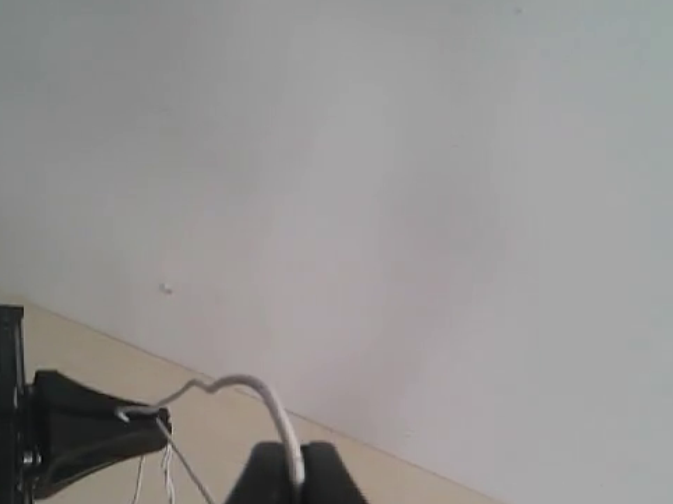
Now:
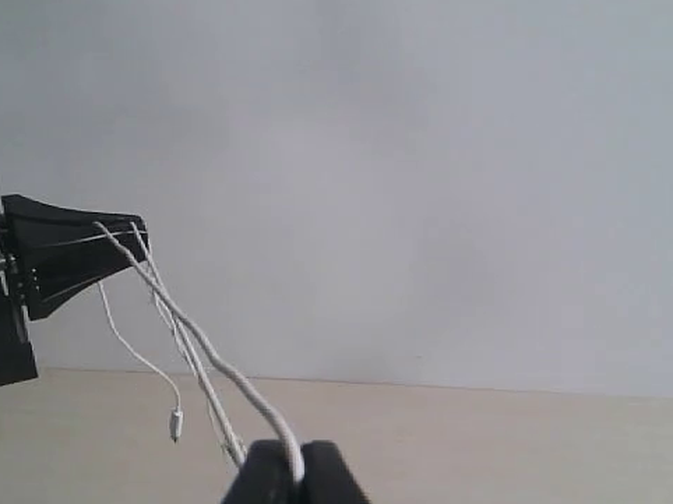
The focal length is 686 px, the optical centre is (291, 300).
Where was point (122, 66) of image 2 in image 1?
[212, 61]
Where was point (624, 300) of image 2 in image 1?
[631, 462]
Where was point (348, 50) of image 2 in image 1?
[464, 147]
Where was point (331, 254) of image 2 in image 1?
[364, 317]
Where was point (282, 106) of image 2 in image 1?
[371, 169]
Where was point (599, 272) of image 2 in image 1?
[620, 432]
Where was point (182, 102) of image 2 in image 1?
[265, 122]
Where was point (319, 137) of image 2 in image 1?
[397, 212]
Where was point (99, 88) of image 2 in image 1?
[179, 72]
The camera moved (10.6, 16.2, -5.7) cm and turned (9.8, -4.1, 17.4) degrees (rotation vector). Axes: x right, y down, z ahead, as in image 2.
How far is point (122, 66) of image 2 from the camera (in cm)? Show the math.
In image 1: (212, 61)
Lens distortion: small
Without the rotation = (212, 61) rotated by (-9.8, 4.1, -17.4) degrees = (216, 211)
Disparity in y = 211 - 66 = 145 px
Pixels from centre = 211 - 300 = -89 px
Depth = (focal length * move down - pixels from centre * move ahead) / disparity = (686 * 16.2 - (-89) * (-5.7)) / 145 = (11113.2 - 507.3) / 145 = 10605.9 / 145 = 73.1 cm
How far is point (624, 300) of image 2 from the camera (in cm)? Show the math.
In image 1: (631, 462)
Lens distortion: small
Without the rotation = (631, 462) rotated by (-9.8, 4.1, -17.4) degrees = (766, 470)
Disparity in y = 470 - 300 = 170 px
Pixels from centre = 470 - 300 = 170 px
Depth = (focal length * move down - pixels from centre * move ahead) / disparity = (686 * 16.2 - 170 * (-5.7)) / 170 = (11113.2 - (-969)) / 170 = 12082.2 / 170 = 71.1 cm
